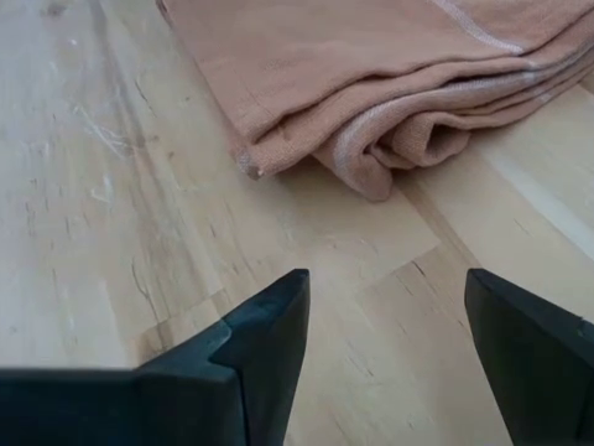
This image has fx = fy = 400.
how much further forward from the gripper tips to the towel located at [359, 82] ~0.101 meters.
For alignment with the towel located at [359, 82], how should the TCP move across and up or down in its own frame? Left 0.009 meters; up 0.051 meters.
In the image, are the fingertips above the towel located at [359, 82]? No.
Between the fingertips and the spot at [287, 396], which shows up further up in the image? The fingertips.
